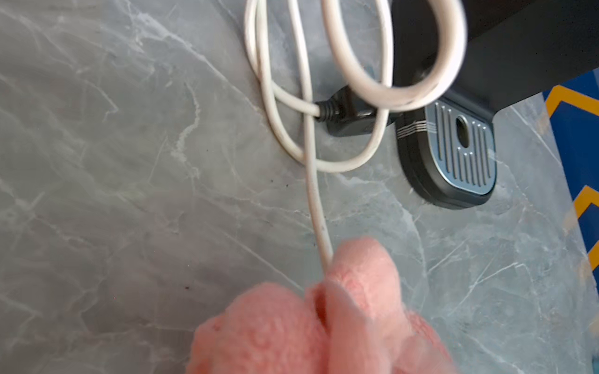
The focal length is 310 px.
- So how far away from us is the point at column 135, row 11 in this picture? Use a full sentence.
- The range from the camera to the point at column 135, row 11 is 167 mm.
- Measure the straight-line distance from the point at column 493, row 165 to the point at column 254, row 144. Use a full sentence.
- In the real scene, the point at column 493, row 165 and the point at column 254, row 144 are separated by 233 mm, point to point.
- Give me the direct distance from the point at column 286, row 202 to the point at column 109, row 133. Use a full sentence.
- Taking depth into account, the point at column 286, row 202 and the point at column 109, row 133 are 97 mm apart.
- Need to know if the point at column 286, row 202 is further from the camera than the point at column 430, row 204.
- No.
